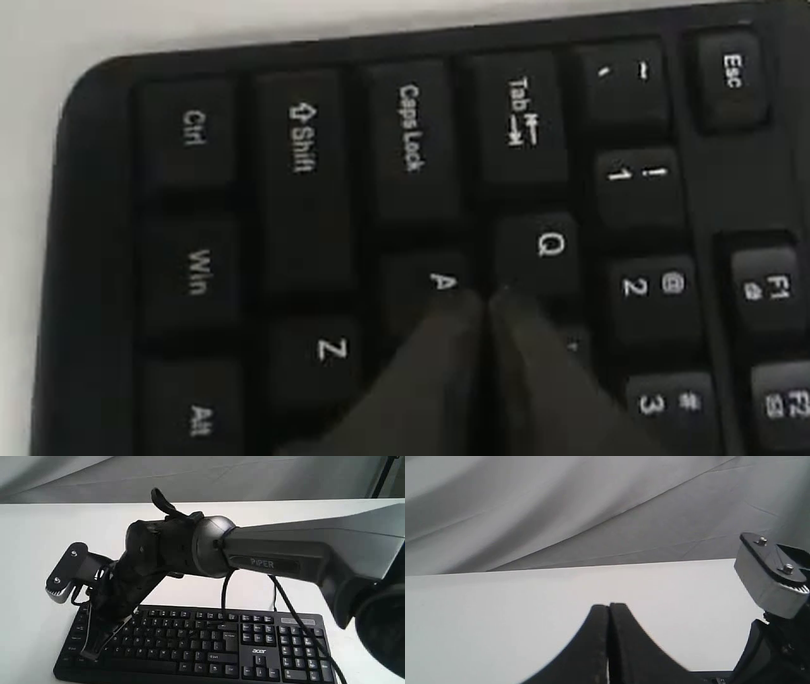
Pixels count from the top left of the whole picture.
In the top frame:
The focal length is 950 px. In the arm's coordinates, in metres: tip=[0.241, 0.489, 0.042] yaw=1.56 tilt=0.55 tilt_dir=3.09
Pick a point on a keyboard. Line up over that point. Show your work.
Keyboard: pixel (243, 222)
Where the gripper would land: (464, 383)
Gap right in the picture ≈ -0.038 m
Gap up in the picture ≈ 0.027 m
Picture right, in the arm's axes = (cos(yaw), sin(yaw)) = (cos(1.56), sin(1.56)) = (0.011, 1.000)
Picture up, in the arm's axes = (-sin(yaw), cos(yaw)) = (-1.000, 0.011)
Move = gap right * picture right + gap up * picture up = -0.038 * (0.011, 1.000) + 0.027 * (-1.000, 0.011) = (-0.027, -0.038) m
Target = tip + move = (0.241, 0.489) + (-0.027, -0.038) = (0.214, 0.451) m
Distance to move = sqrt((-0.027)^2 + (-0.038)^2) = 0.047 m
Lined up before moving (within 0.02 m)? 0.047 >= 0.02, so no
